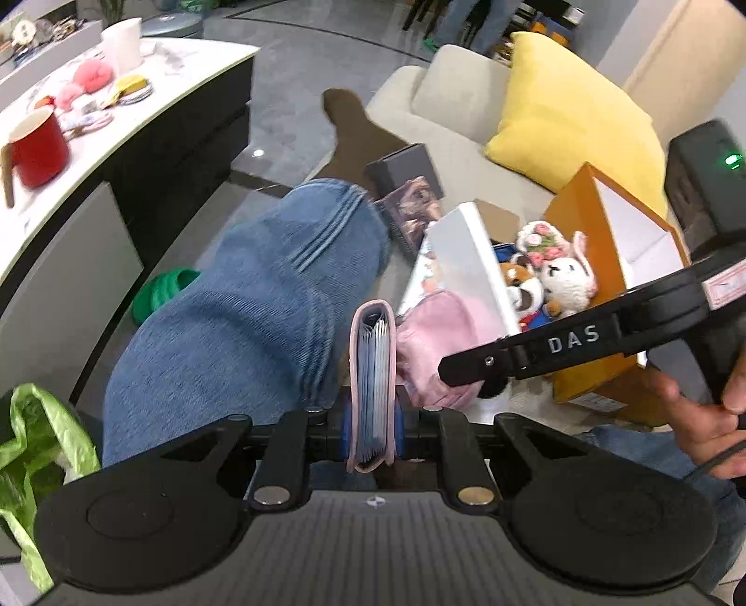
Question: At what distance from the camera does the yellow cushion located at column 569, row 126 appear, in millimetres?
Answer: 478 millimetres.

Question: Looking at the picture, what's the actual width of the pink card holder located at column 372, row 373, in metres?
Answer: 0.017 metres.

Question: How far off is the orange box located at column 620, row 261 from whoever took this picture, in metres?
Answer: 0.286 metres.

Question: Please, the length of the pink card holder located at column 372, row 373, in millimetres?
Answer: 70 millimetres.

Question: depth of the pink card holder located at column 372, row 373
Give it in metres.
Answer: 0.139 metres.

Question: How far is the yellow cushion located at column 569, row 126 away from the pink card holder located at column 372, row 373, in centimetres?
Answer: 59.1 centimetres.

